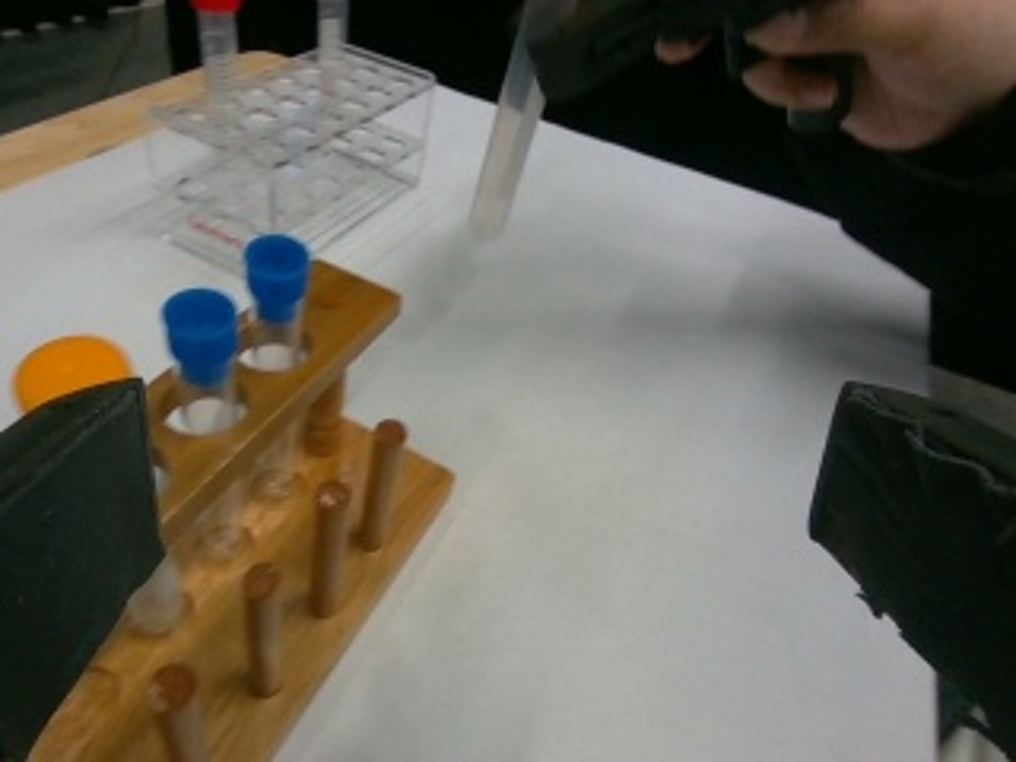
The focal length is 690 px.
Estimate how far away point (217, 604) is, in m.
0.215
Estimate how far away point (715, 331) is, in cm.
38.4
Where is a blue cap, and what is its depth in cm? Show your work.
Position in the image: (198, 309)
Opposite edges: (200, 290), (200, 382)
Size in the image = 382 - 290 = 92 px
Actual size ≈ 2.1 cm
Depth = focal length × actual size / size in the image = 690 × 2.1 / 92 = 15.8 cm
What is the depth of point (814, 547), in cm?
28.1
